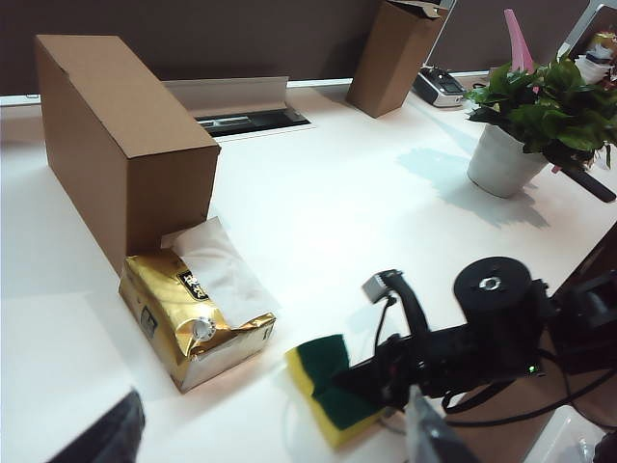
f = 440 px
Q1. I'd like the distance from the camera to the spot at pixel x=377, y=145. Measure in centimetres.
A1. Around 96.0 centimetres

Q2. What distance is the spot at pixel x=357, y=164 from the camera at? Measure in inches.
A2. Around 34.0 inches

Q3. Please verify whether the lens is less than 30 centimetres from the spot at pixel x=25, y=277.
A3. No

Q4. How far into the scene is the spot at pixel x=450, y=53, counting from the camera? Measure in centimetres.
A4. Around 145.8 centimetres

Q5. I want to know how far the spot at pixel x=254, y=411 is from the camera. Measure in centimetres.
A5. Around 42.4 centimetres

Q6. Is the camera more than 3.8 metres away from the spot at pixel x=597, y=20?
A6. No

